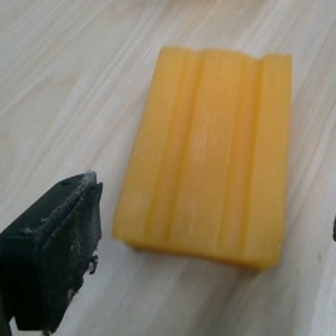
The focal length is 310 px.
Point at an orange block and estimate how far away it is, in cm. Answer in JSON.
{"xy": [210, 151], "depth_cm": 13.9}
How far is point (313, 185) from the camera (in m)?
0.162
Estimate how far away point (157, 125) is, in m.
0.147
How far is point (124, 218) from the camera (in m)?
0.130
